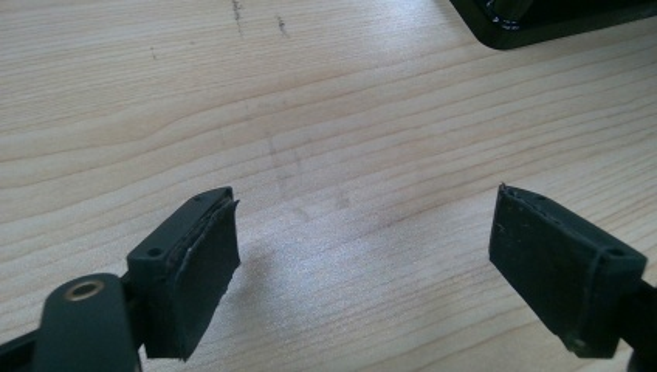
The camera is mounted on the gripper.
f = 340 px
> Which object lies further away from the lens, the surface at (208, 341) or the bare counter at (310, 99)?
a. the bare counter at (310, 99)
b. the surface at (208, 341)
a.
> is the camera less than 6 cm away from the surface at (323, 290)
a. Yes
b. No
b.
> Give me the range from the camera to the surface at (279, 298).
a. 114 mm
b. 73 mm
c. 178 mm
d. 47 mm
a.
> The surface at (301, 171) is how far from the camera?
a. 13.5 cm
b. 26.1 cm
a.
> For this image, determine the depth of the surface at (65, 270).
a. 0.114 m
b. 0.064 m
a.
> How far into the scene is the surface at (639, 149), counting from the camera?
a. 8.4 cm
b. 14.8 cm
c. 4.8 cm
b.
